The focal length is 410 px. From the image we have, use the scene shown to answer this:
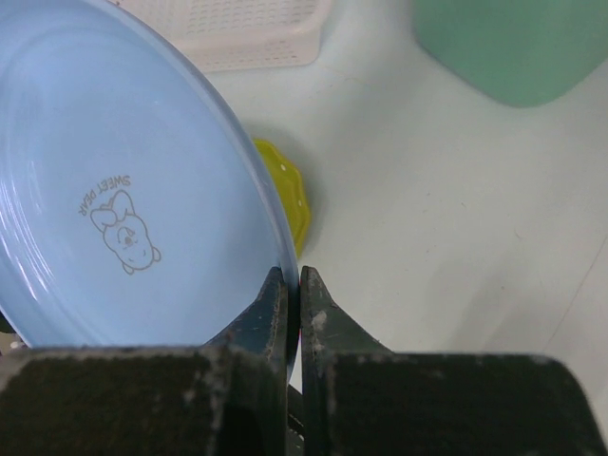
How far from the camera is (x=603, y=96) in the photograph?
0.393 m

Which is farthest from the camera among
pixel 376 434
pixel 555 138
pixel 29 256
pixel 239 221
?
pixel 555 138

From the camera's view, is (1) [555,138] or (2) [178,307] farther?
(1) [555,138]

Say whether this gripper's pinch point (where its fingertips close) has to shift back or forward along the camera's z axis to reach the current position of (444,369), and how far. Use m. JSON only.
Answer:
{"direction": "back", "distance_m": 0.116}

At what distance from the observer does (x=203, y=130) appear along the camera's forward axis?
0.140m

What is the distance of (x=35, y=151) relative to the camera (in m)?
0.186

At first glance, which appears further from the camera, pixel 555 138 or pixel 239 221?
pixel 555 138

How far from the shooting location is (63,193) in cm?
19.2

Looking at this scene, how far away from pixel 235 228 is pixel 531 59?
305 mm

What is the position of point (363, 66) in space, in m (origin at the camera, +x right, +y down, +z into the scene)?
(0.067, -0.182, 0.463)

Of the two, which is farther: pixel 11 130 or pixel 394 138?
pixel 394 138

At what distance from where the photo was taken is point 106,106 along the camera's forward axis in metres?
0.158

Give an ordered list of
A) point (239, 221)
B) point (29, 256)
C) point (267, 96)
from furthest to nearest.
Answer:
point (267, 96)
point (29, 256)
point (239, 221)

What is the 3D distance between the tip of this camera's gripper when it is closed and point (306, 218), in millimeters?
269

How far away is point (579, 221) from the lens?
1.231ft

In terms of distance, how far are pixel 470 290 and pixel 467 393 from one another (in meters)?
0.384

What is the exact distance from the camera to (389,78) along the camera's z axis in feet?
1.480

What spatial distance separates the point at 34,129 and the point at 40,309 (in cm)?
9.8

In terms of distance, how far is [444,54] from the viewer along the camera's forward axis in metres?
0.416

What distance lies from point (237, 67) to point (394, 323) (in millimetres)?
353

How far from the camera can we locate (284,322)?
9.6 cm

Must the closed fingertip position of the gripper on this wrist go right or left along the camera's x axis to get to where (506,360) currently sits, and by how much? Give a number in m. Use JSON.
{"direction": "right", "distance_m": 0.020}

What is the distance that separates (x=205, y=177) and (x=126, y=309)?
0.092 meters

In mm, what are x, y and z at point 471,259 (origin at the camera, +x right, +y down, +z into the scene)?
(160, 30, 391)

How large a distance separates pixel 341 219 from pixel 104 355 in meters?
0.400

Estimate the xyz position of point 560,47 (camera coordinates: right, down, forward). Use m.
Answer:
(0.194, -0.136, 0.308)

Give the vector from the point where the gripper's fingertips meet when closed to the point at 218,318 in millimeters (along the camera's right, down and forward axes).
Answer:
(-34, 21, 24)
